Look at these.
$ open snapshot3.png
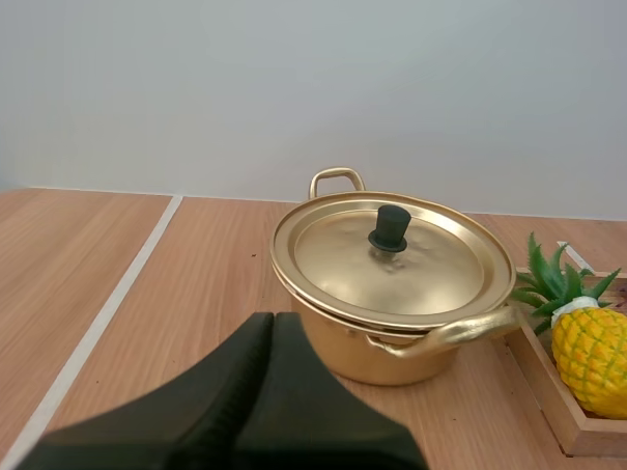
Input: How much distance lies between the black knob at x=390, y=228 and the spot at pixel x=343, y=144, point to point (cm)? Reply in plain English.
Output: Best guess: 21.1cm.
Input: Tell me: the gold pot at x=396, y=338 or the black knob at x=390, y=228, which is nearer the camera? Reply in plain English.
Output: The gold pot is closest.
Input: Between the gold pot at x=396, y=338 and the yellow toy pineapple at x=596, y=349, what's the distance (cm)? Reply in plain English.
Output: Around 12.3cm.
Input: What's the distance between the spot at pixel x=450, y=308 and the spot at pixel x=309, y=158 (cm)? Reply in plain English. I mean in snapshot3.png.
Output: 27.8cm
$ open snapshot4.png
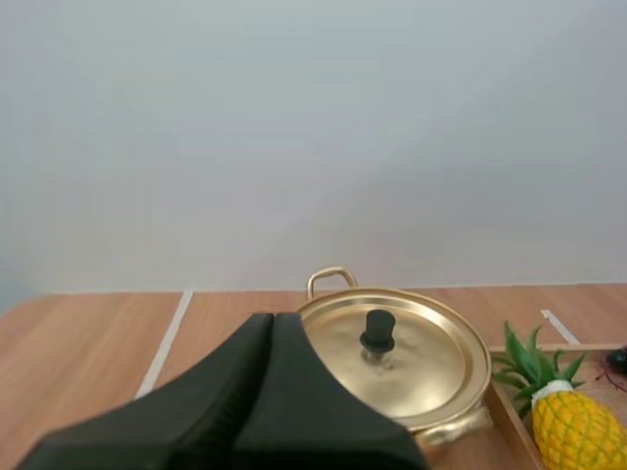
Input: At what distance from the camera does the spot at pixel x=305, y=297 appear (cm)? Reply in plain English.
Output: 52.6cm.
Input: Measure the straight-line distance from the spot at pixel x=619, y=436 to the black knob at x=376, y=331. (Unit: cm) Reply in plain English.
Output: Just about 16.8cm.
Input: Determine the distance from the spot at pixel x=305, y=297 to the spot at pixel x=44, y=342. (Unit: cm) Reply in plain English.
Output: ~30.0cm
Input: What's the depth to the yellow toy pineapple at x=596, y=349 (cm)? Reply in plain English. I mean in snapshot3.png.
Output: Maybe 23.4cm.
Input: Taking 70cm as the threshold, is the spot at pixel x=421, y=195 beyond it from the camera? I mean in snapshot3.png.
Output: No.
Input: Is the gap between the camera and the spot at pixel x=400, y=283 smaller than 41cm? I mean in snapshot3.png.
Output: Yes.
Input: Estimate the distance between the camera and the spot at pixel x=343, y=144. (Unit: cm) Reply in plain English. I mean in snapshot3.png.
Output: The depth is 45.7cm.
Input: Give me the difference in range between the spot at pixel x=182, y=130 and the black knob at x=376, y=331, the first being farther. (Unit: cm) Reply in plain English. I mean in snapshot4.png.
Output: That's about 13.4cm.
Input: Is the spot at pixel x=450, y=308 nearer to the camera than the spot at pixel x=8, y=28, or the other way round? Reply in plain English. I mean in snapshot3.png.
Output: Going with the spot at pixel x=450, y=308.
